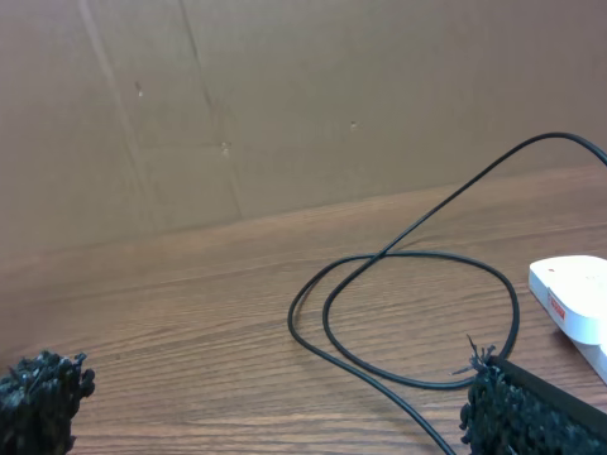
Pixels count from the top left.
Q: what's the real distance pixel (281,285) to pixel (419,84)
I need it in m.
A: 0.330 m
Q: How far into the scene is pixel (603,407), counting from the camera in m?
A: 0.267 m
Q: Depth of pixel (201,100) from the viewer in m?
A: 0.586 m
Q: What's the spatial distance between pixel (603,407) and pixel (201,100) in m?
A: 0.550 m
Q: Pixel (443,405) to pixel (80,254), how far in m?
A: 0.620 m
